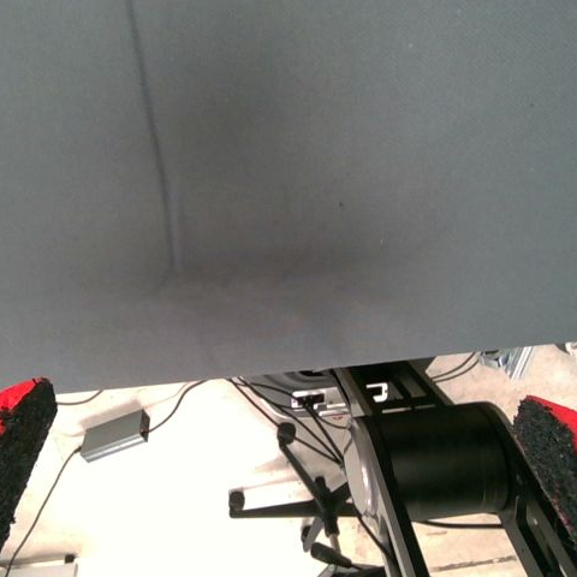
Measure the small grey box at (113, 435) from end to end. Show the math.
Physical size ≈ 21.4 cm
Edges: (82, 447), (148, 423)
Size in pixels = √((148 − 82)² + (447 − 423)²) = 70 px
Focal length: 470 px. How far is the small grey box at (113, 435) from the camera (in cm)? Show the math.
Distance = focal length × physical size / size in pixels = 470 × 21.4 / 70 = 143.7 cm
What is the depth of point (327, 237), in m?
0.19
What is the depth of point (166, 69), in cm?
15.5
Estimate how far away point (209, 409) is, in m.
1.45
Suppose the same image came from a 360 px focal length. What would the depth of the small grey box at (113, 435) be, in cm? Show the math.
Distance = focal length × physical size / size in pixels = 360 × 21.4 / 70 = 110.1 cm
